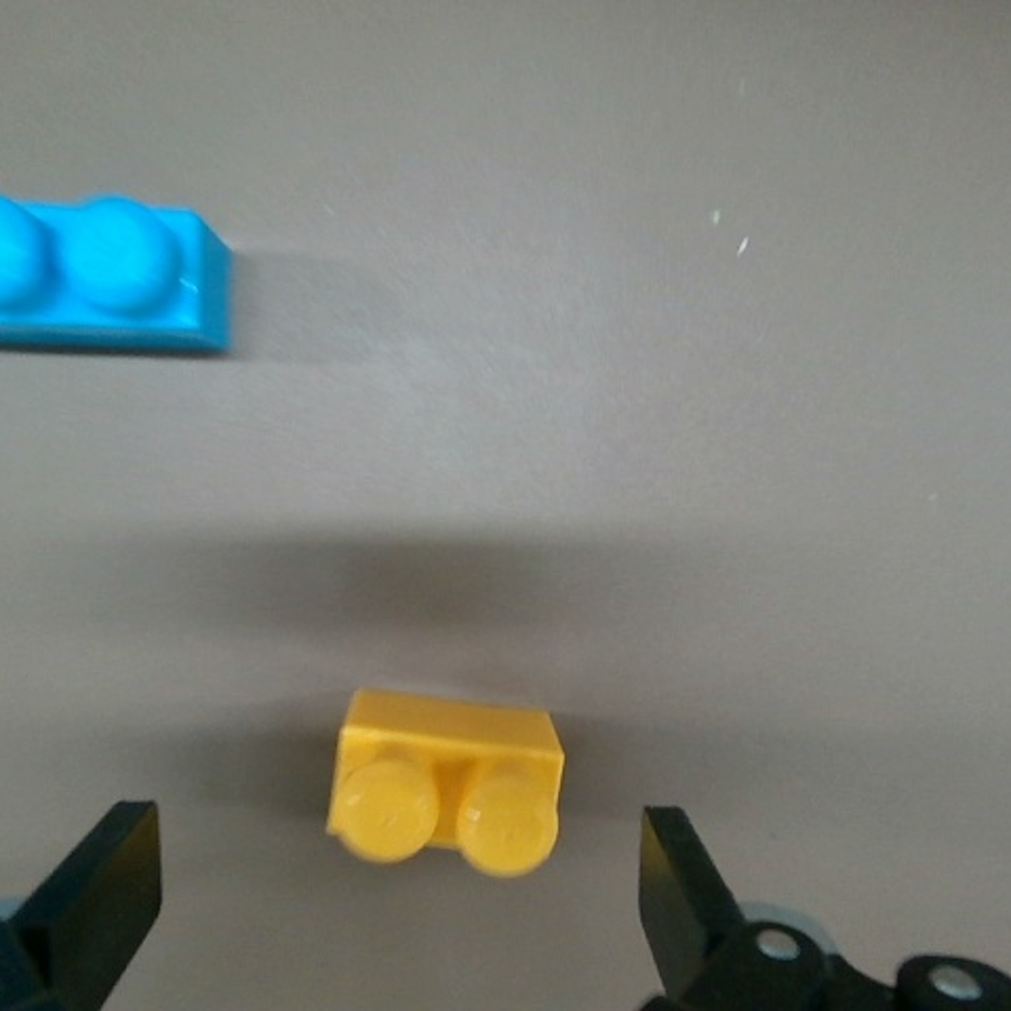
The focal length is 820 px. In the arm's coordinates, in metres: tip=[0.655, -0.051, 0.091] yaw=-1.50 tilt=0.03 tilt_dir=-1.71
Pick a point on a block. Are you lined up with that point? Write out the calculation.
Block: at (445, 774)
Spot straight below the gripper: (414, 676)
Gap right in the image: about 0.009 m
Gap up in the image: about -0.018 m
Image right, in the arm's axes = (cos(yaw), sin(yaw)) = (cos(-1.50), sin(-1.50)) = (0.071, -0.997)
Image up, in the arm's axes = (-sin(yaw), cos(yaw)) = (0.997, 0.071)
Move = gap right * image right + gap up * image up = 0.009 * (0.071, -0.997) + (-0.018) * (0.997, 0.071) = (-0.017, -0.010) m
Target = tip + move = (0.655, -0.051) + (-0.017, -0.010) = (0.638, -0.061) m
Distance to move = sqrt((-0.017)^2 + (-0.010)^2) = 0.01972 m
Lined up (within 0.02 m)? 0.01972 < 0.02, so yes
